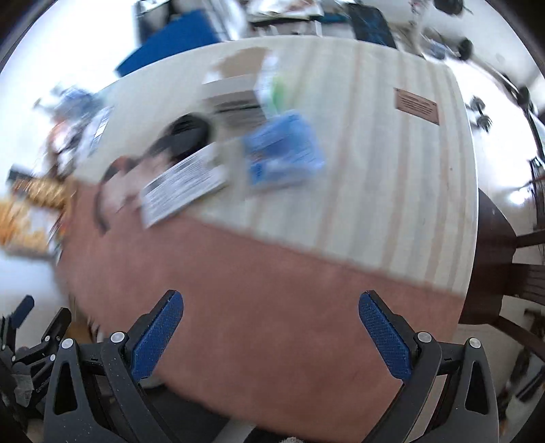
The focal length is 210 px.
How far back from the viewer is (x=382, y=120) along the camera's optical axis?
239mm

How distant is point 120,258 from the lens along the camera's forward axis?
0.322 meters

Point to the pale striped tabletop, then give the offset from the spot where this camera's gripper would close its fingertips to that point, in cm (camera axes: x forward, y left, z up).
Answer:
(391, 187), offset (9.8, -15.4, 8.9)

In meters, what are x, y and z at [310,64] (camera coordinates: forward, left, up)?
(0.274, -0.073, 0.285)

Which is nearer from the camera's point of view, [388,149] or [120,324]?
[388,149]

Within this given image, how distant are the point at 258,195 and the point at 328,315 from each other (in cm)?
16.9

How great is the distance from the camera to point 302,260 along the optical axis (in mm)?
240

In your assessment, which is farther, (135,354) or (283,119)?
(283,119)

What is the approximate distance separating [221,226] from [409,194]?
0.250 meters

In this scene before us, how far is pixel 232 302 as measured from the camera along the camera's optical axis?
251 millimetres

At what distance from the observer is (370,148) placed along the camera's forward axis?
23.9 centimetres

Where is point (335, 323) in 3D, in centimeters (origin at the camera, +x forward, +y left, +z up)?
(21.9, -7.8, -11.0)

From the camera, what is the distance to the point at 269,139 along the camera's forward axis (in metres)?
0.252

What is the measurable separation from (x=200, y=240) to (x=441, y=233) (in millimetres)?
326

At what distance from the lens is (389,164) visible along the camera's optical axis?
9.10 inches

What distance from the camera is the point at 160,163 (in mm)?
321

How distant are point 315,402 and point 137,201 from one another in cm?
43.0

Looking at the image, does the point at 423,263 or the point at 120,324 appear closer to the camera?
the point at 423,263

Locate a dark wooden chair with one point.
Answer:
[511, 266]
